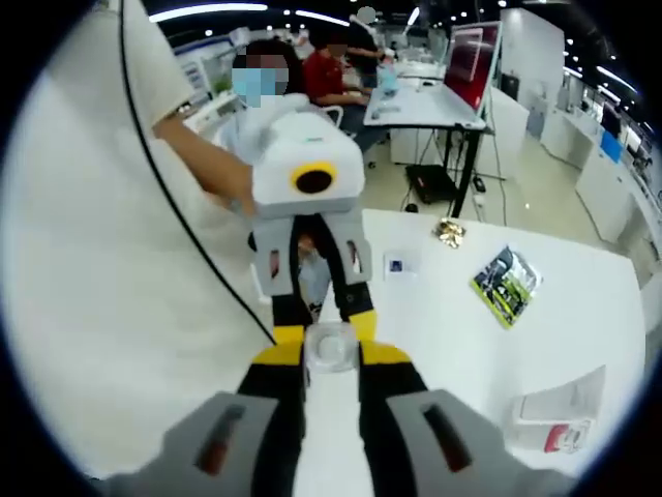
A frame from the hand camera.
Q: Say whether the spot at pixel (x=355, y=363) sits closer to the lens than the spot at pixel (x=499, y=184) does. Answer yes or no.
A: yes
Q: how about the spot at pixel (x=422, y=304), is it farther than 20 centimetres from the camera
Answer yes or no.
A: yes
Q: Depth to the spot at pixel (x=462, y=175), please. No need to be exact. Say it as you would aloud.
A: sixty-two centimetres
